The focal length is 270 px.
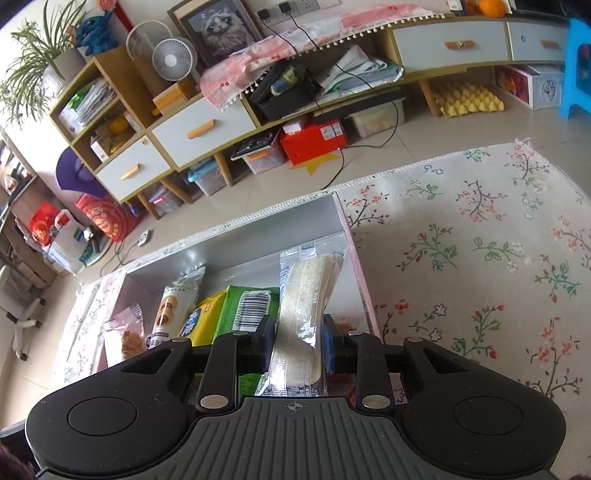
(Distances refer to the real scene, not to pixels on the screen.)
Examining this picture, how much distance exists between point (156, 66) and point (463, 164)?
108.6 cm

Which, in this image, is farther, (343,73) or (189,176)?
(189,176)

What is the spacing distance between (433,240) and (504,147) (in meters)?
0.170

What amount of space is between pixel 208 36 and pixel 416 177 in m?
1.066

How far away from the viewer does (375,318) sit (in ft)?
0.457

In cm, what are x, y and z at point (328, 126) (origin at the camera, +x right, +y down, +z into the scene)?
(11.4, -44.7, 88.7)

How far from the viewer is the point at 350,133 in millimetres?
948

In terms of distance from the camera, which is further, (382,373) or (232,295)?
(232,295)

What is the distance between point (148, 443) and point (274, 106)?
947mm

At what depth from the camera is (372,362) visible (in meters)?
0.074

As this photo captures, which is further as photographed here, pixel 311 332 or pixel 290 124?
pixel 290 124

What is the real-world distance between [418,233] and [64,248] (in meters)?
1.863

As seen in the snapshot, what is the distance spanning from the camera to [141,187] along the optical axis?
3.455ft

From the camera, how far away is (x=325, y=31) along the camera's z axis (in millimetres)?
651

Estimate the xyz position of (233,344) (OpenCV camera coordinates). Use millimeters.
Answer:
(-20, 29, 85)

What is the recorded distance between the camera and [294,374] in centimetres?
11.6

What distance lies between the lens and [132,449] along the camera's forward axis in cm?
3.6

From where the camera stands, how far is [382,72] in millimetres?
709

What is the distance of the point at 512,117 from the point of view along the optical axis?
703 mm

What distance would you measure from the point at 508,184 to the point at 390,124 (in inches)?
31.91

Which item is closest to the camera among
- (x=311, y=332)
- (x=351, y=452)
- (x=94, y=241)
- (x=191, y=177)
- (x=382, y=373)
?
(x=351, y=452)

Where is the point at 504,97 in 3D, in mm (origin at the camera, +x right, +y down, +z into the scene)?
(904, -683, 791)

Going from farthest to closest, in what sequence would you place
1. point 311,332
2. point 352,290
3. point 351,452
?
1. point 352,290
2. point 311,332
3. point 351,452
